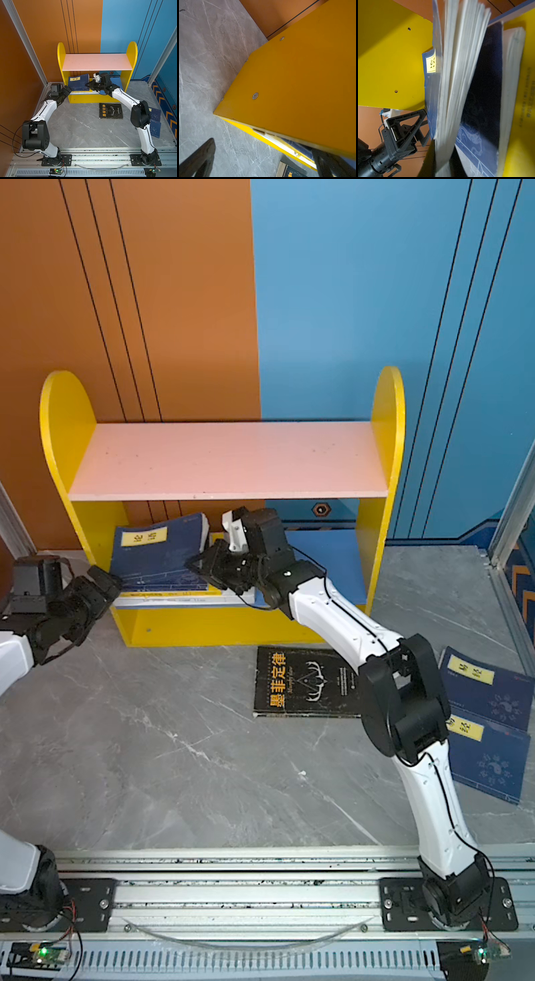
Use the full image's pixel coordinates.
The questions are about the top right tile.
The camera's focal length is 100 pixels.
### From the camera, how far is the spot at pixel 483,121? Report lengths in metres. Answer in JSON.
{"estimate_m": 0.100}

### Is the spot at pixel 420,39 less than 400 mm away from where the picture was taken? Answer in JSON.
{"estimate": true}

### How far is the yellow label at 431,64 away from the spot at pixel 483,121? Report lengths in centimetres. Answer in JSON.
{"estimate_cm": 13.4}

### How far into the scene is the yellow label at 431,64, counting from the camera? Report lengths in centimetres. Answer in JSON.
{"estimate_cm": 19.0}

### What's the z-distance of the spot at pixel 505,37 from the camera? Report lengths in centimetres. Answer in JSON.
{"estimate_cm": 7.9}

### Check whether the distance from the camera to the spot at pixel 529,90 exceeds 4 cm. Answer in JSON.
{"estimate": true}

